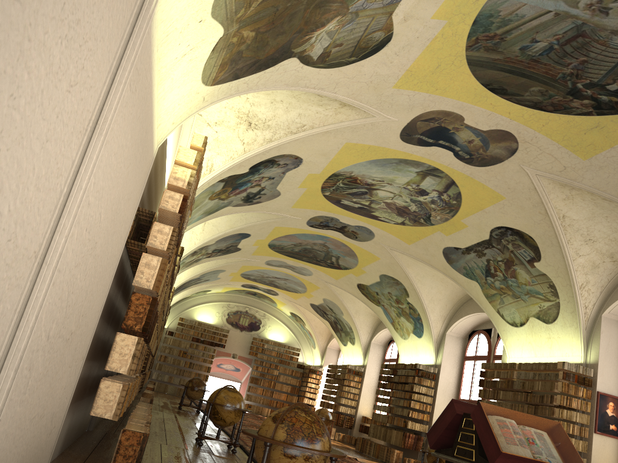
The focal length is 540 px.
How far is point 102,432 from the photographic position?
34.5 feet

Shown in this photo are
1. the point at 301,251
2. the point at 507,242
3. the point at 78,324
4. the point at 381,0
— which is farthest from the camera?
the point at 301,251

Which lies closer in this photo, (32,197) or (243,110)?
(32,197)

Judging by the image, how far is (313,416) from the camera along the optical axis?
249 inches

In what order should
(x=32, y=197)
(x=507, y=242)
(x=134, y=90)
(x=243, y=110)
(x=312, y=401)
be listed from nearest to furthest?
(x=32, y=197) < (x=134, y=90) < (x=243, y=110) < (x=507, y=242) < (x=312, y=401)

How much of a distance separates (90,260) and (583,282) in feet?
40.9

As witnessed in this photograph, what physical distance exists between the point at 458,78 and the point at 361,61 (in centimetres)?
194

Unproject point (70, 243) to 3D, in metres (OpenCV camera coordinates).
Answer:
(-1.72, 0.01, 3.85)

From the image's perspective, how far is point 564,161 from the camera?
35.9 ft

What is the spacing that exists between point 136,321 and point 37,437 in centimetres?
229

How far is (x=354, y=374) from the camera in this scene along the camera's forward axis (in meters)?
27.8

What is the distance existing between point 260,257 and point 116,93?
21109 mm

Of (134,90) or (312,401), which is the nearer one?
(134,90)

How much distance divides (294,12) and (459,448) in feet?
20.1

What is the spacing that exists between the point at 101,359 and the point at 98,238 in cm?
503

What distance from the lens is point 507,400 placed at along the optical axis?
15.0 m

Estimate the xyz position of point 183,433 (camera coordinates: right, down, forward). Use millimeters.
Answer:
(-3252, 4964, 13895)

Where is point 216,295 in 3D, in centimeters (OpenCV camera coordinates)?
(-636, 368, 3674)

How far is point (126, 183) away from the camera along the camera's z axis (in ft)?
18.1

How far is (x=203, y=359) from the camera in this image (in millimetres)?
34792

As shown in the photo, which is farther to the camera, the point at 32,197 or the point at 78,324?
the point at 78,324

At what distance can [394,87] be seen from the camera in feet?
32.1

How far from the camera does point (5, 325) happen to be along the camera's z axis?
3.23m
